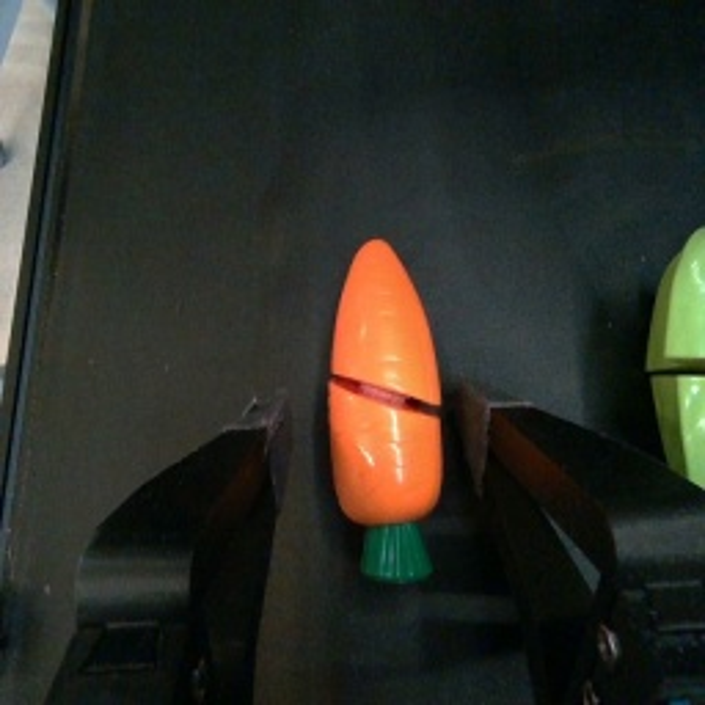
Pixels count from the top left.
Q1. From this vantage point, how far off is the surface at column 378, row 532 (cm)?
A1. Close to 12.6 cm.

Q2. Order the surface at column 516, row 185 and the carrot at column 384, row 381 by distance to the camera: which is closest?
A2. The carrot at column 384, row 381 is nearer the lens.

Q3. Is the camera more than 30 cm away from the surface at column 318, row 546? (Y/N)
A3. N

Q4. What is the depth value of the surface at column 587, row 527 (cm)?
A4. 7.7 cm.

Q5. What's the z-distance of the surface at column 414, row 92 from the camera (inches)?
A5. Somewhere near 7.1 in.

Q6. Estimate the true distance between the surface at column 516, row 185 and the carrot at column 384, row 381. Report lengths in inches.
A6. I get 3.3 in.

